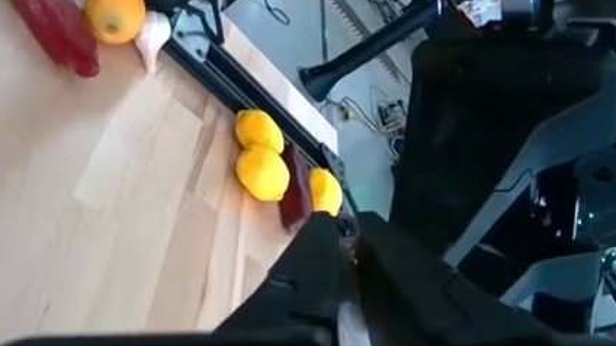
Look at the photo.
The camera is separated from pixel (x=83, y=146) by 39.2 cm.
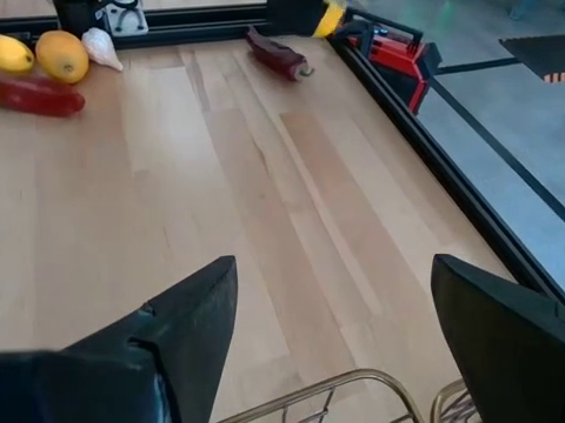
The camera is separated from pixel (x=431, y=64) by 156.3 cm.
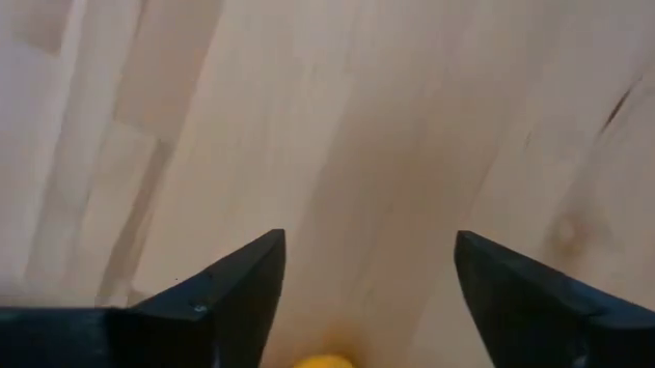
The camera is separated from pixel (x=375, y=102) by 19.8 cm.
